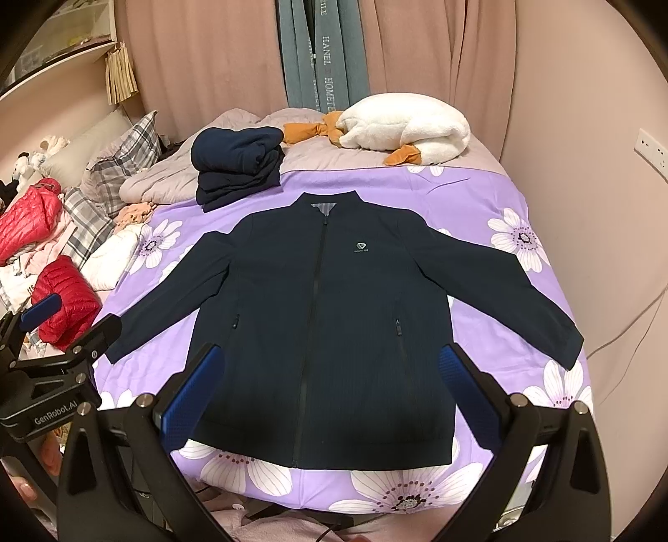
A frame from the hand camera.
> Say the depth of the flat jacket at (326, 325).
47.8 centimeters.
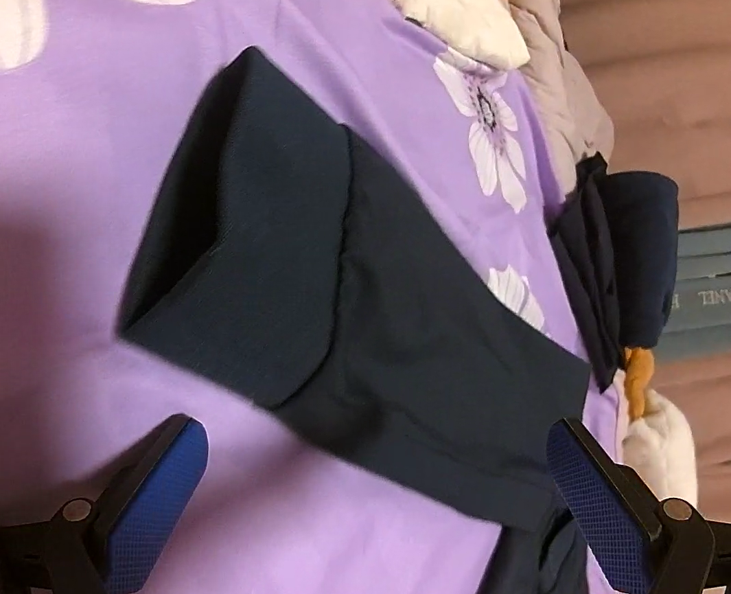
> Say the depth of the purple floral bedsheet at (39, 160).
7.8 centimeters.
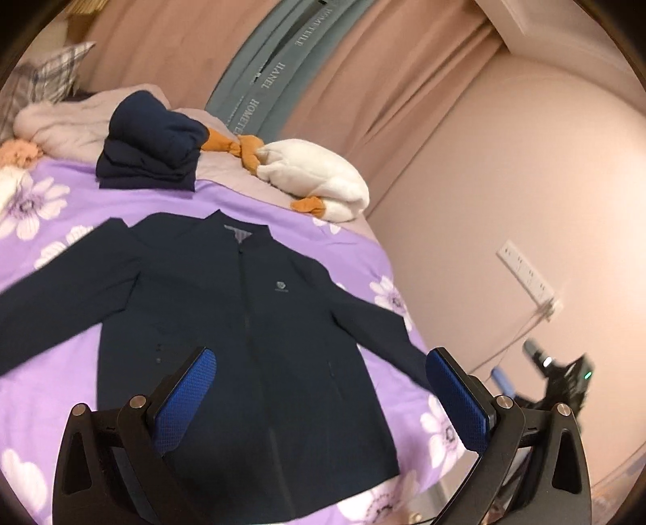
> Say the depth of the white power strip at (527, 277).
81.3 centimeters.
